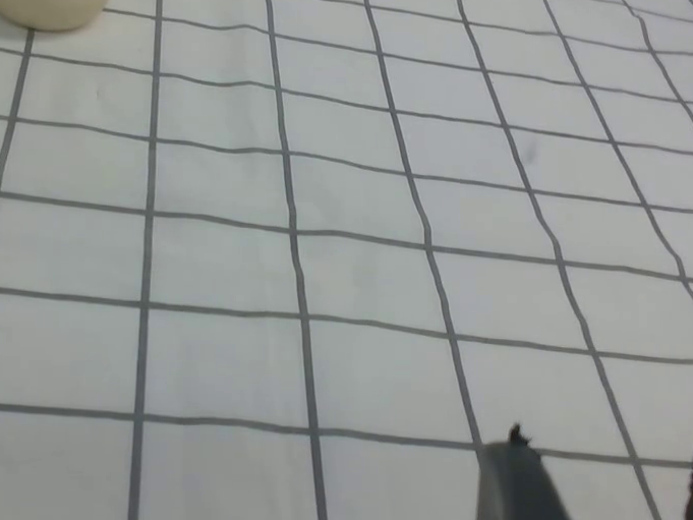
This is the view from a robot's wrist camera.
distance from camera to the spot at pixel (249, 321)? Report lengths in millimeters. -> 273 millimeters
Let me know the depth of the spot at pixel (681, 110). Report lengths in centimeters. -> 43.0 centimeters
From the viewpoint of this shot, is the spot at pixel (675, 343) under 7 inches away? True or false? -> false
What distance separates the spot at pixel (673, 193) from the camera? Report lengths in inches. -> 15.0 inches
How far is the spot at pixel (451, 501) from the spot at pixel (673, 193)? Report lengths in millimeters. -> 190 millimeters
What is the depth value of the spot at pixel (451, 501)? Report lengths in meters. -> 0.247 meters
